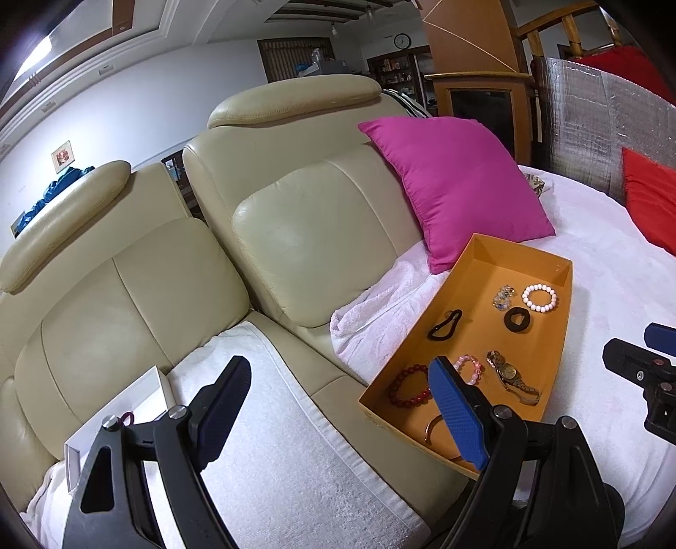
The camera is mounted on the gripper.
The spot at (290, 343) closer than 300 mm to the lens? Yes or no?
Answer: No
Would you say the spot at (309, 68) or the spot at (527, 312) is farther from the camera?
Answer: Probably the spot at (309, 68).
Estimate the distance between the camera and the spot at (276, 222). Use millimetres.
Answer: The depth is 444 mm.
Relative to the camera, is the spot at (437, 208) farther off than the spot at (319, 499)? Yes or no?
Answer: Yes
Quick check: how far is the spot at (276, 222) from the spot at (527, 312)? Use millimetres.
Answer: They're about 446 mm apart.
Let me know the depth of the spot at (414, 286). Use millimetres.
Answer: It's 460 mm away.
